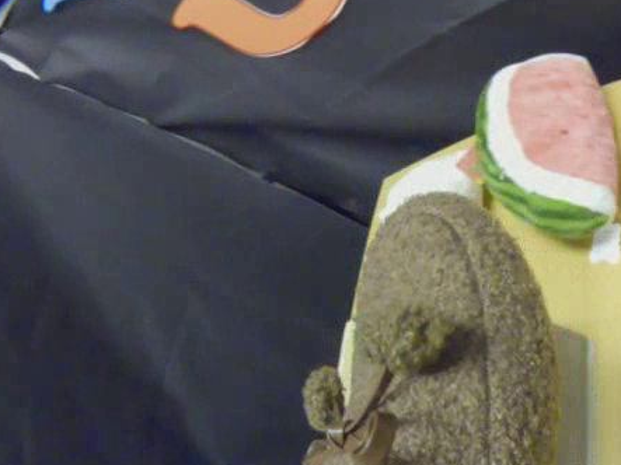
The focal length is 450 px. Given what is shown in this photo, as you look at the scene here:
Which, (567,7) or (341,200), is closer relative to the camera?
(567,7)

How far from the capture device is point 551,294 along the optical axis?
1.445ft

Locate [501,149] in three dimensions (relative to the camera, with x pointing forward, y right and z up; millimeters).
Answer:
(443, 190, 106)

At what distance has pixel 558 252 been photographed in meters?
0.46

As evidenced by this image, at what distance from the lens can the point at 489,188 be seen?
0.48 meters

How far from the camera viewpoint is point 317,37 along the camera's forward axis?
762 mm

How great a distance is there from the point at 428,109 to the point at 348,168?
11.17 inches

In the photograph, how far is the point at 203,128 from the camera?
106.3cm

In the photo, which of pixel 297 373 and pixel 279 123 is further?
pixel 297 373

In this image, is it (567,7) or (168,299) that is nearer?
(567,7)

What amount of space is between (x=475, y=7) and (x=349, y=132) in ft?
1.35

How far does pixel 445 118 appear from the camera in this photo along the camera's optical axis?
83.5cm

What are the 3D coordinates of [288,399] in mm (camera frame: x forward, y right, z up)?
(1088, -82, -465)

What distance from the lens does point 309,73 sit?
844 mm

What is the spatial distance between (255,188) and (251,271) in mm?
230

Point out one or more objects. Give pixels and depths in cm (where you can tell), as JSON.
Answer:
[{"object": "brown fuzzy slipper", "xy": [454, 385]}, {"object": "grey panel", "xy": [572, 427], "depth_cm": 30.4}, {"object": "watermelon-slice plush", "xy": [546, 144], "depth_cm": 40.8}]

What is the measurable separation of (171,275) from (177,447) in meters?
0.46

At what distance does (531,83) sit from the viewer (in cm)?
46.7
